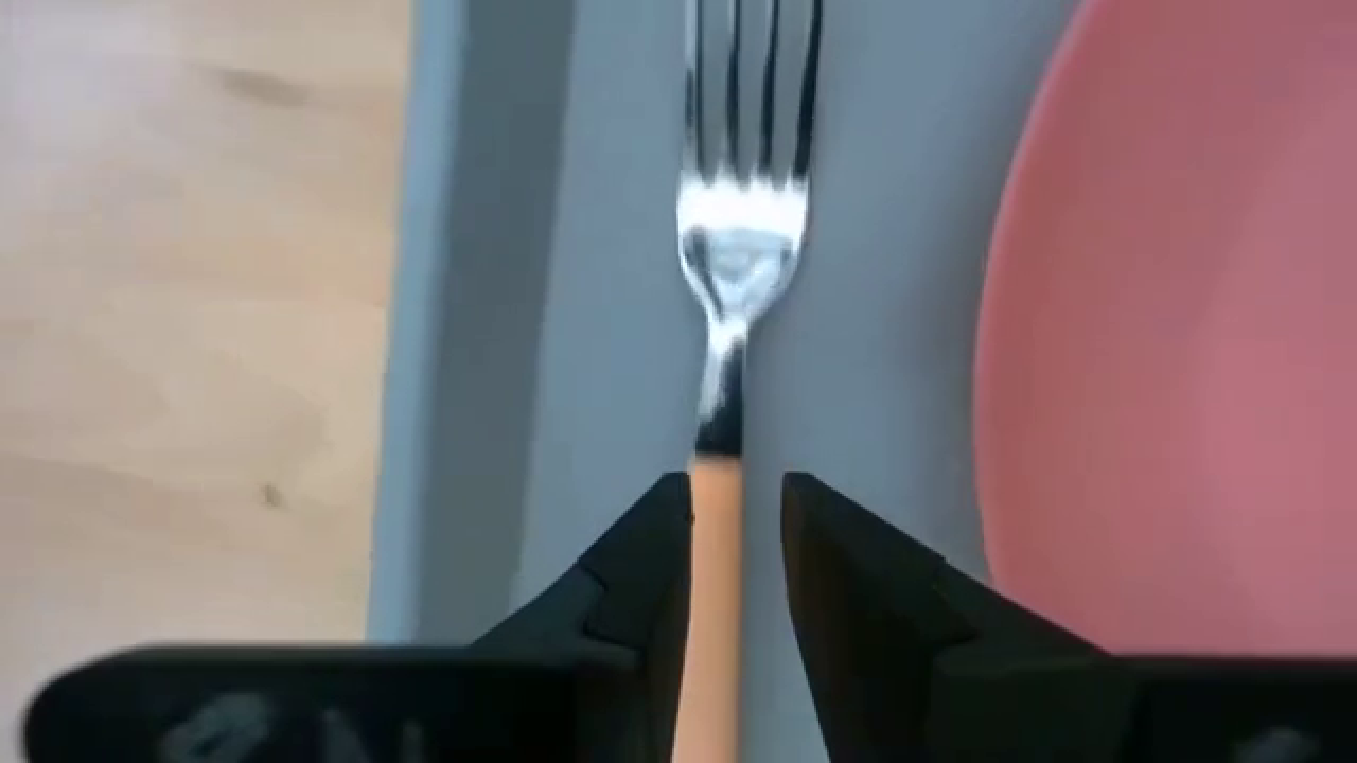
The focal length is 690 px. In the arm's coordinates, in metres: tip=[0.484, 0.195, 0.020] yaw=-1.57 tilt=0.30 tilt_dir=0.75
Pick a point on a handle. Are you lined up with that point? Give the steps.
Handle: pixel (717, 528)
Spot straight below the gripper: (757, 462)
Error right in the image: about -0.006 m
Error up in the image: about -0.012 m
Image right, in the arm's axes = (cos(yaw), sin(yaw)) = (cos(-1.57), sin(-1.57)) = (0.001, -1.000)
Image up, in the arm's axes = (-sin(yaw), cos(yaw)) = (1.000, 0.001)
Move = error right * image right + error up * image up = -0.006 * (0.001, -1.000) + (-0.012) * (1.000, 0.001) = (-0.012, 0.006) m
Target = tip + move = (0.484, 0.195) + (-0.012, 0.006) = (0.472, 0.201) m
Length of the move = sqrt((-0.012)^2 + 0.006^2) = 0.013 m
Lined up (within 0.02 m)? 0.013 < 0.02, so yes
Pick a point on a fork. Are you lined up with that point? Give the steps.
Fork: pixel (721, 318)
Spot straight below the gripper: (757, 462)
Error right in the image: about -0.007 m
Error up in the image: about 0.026 m
Image right, in the arm's axes = (cos(yaw), sin(yaw)) = (cos(-1.57), sin(-1.57)) = (0.001, -1.000)
Image up, in the arm's axes = (-sin(yaw), cos(yaw)) = (1.000, 0.001)
Move = error right * image right + error up * image up = -0.007 * (0.001, -1.000) + 0.026 * (1.000, 0.001) = (0.026, 0.007) m
Target = tip + move = (0.484, 0.195) + (0.026, 0.007) = (0.510, 0.202) m
Length of the move = sqrt(0.026^2 + 0.007^2) = 0.027 m
Lined up (within 0.02 m)? 0.027 >= 0.02, so no
